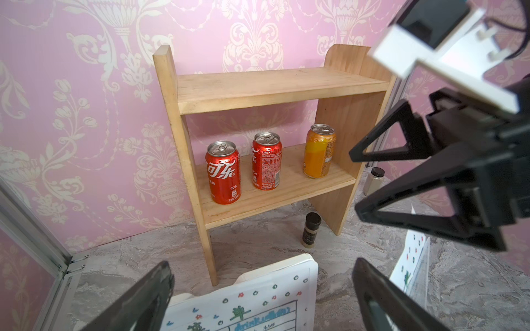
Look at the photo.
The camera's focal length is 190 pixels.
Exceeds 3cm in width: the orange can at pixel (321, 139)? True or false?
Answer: true
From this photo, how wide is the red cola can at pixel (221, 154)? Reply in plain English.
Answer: About 5.9cm, judging by the image.
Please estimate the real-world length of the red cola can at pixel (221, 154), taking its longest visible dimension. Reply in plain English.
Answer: Probably 11.9cm.
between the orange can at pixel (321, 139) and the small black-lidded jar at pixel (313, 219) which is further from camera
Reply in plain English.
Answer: The small black-lidded jar is further.
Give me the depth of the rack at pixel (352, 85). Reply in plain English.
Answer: I'd say 32.2cm.
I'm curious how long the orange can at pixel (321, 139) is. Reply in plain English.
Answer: Probably 12.2cm.
